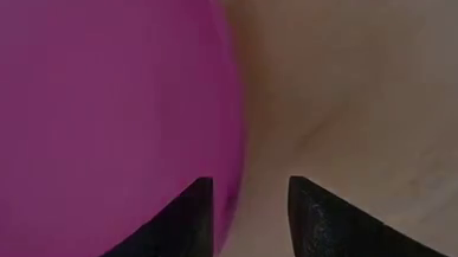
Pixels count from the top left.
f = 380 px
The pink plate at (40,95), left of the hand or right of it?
left
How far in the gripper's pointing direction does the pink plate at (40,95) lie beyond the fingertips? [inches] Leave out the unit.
1.7
